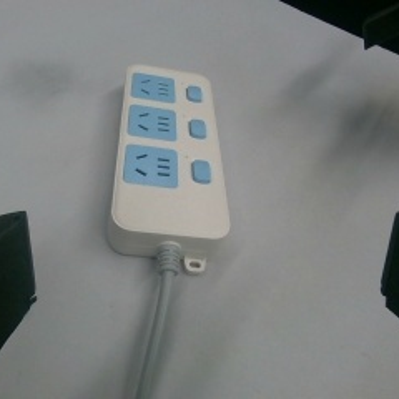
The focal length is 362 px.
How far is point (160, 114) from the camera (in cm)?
26.5
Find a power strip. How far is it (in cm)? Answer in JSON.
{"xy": [168, 163], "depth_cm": 23.6}
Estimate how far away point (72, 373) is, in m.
0.18
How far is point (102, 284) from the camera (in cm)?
20.6
